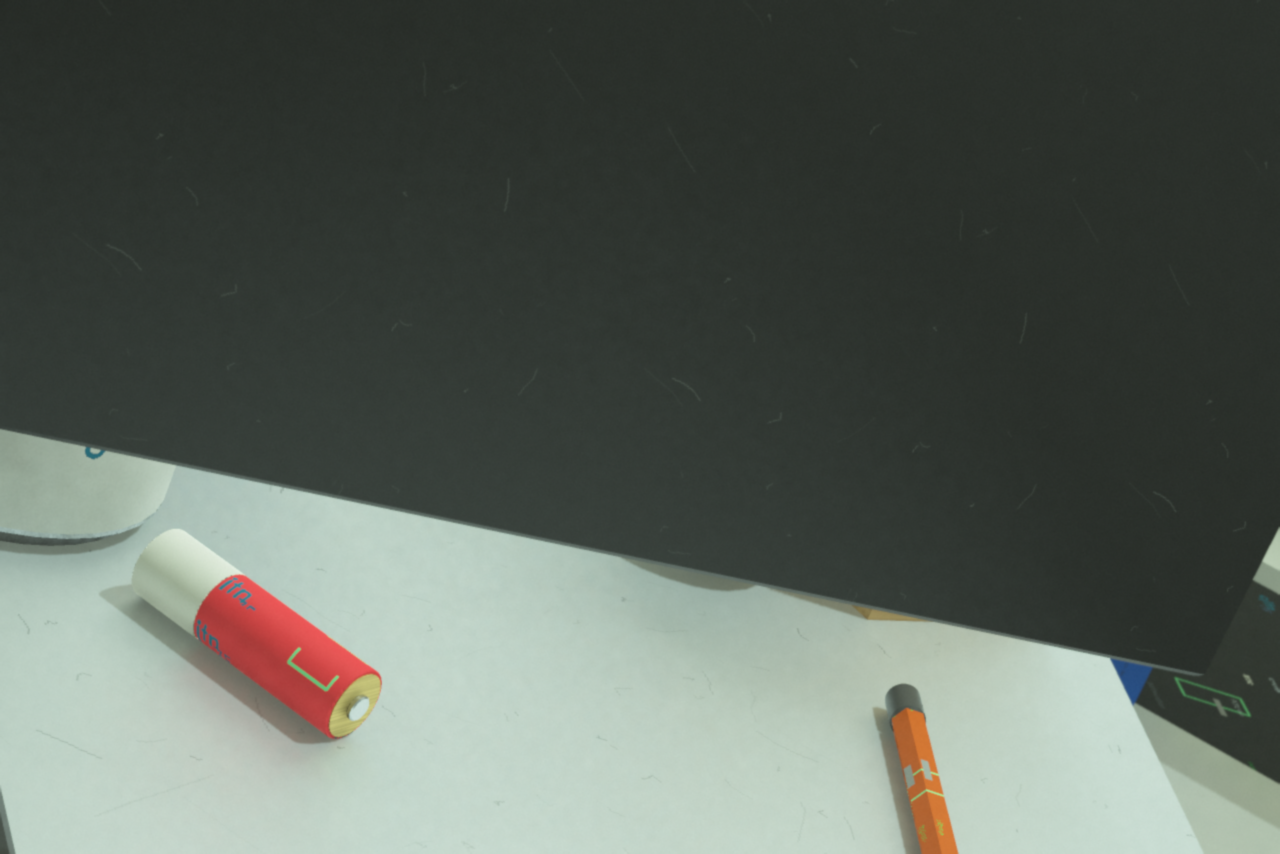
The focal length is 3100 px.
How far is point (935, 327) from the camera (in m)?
0.456
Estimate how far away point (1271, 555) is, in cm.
224.8
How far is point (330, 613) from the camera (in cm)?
59.1
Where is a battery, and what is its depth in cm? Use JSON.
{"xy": [257, 633], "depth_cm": 54.8}
